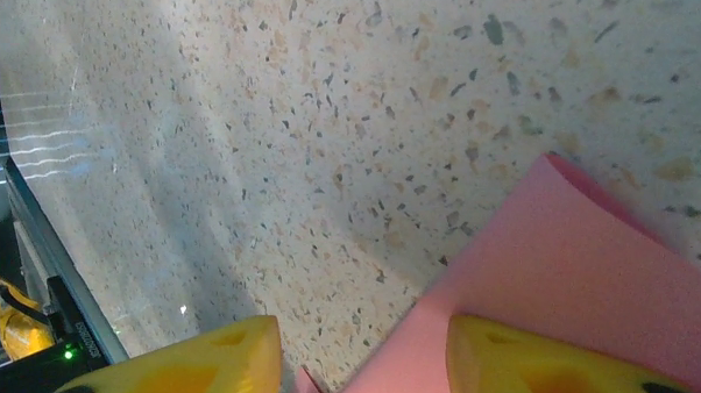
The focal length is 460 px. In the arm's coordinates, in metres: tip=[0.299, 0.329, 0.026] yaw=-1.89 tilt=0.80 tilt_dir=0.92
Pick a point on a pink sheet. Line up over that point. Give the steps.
Pink sheet: pixel (565, 257)
Spot straight below the gripper: (407, 311)
Error right in the image ≈ 0.033 m
Error up in the image ≈ 0.024 m
Image right, in the arm's axes = (cos(yaw), sin(yaw)) = (cos(-1.89), sin(-1.89)) = (-0.314, -0.949)
Image up, in the arm's axes = (-sin(yaw), cos(yaw)) = (0.949, -0.314)
Move = error right * image right + error up * image up = 0.033 * (-0.314, -0.949) + 0.024 * (0.949, -0.314) = (0.012, -0.039) m
New position = tip + move = (0.299, 0.329) + (0.012, -0.039) = (0.311, 0.290) m
Length of the move = sqrt(0.012^2 + (-0.039)^2) = 0.041 m
Lined up to begin with (within 0.02 m)? 0.041 >= 0.02, so no
